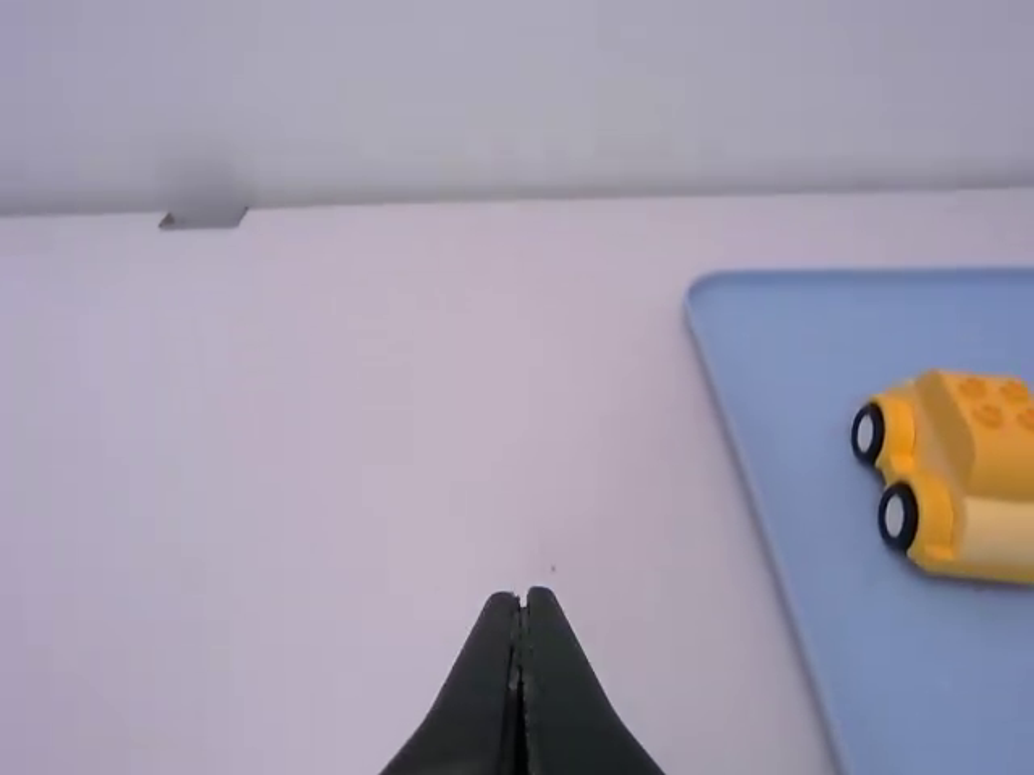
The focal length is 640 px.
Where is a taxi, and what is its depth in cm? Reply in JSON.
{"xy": [970, 469], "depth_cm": 24.2}
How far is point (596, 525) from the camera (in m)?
0.284
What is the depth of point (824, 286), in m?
0.416
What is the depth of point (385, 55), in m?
0.474
